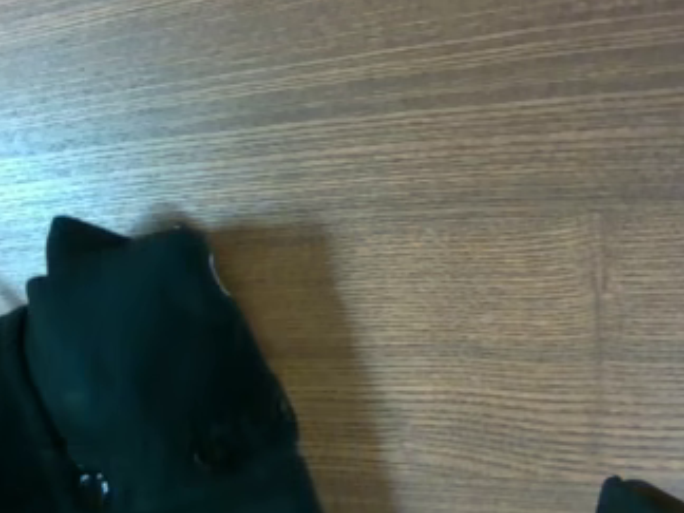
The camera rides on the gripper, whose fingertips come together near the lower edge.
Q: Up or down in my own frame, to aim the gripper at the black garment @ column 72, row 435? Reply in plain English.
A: For pointing at the black garment @ column 72, row 435, the required vertical shift in the gripper's own frame is down.
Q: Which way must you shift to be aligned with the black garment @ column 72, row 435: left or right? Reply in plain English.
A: The black garment @ column 72, row 435 is positioned to the gripper's left.
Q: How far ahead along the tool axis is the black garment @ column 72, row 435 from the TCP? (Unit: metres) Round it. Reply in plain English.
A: Only counting the approach direction, the black garment @ column 72, row 435 is forward of the fingertip plane by 0.15 m.
